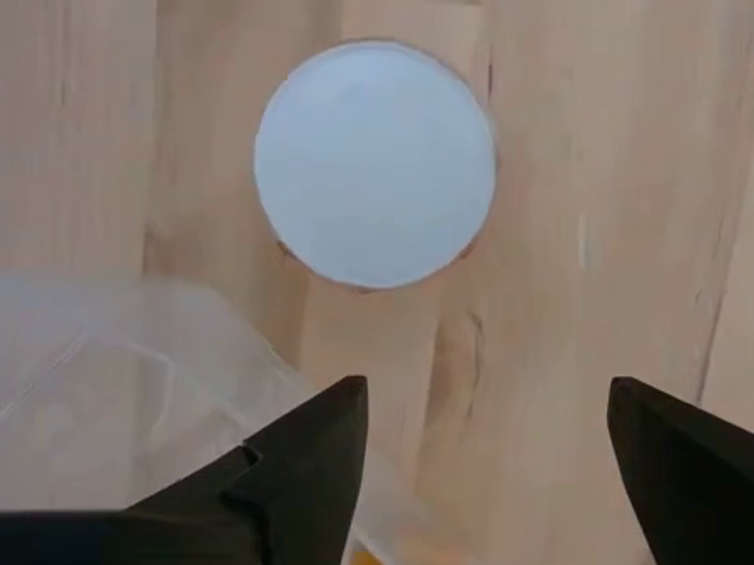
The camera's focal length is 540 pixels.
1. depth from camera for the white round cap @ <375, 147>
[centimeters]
Looks like 9.9 centimeters.
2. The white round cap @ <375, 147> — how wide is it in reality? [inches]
I'd estimate 1.7 inches.
